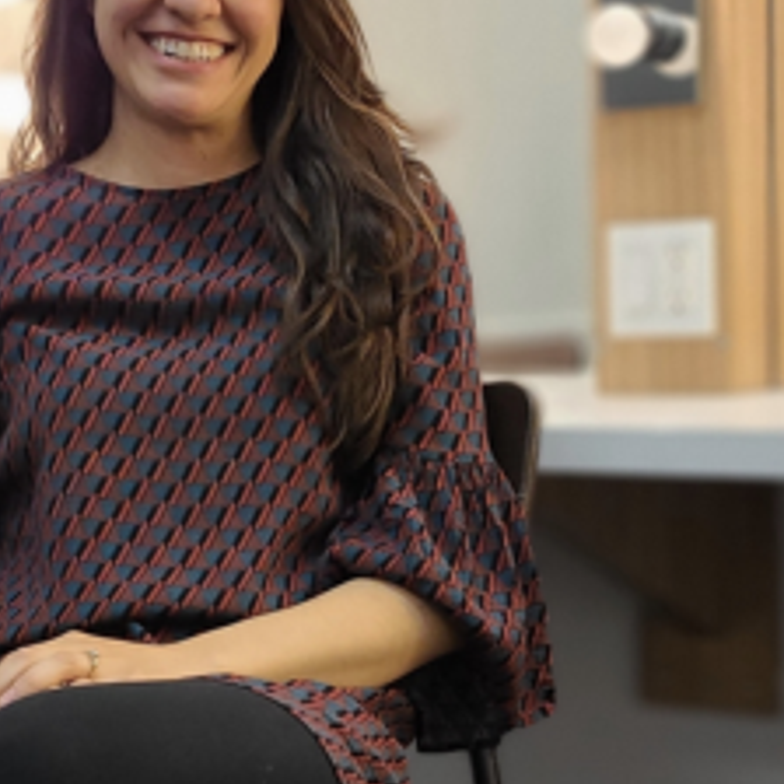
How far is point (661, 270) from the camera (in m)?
1.56
